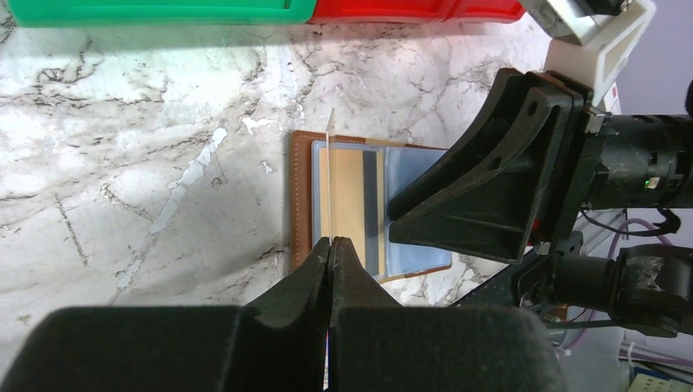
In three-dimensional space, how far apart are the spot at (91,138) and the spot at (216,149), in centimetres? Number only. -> 5.4
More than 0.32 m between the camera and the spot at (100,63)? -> no
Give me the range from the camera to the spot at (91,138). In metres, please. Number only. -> 0.152
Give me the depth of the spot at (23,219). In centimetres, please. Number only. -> 13.8
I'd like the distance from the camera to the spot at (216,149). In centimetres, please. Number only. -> 18.6
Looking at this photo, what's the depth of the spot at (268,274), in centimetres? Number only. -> 20.6
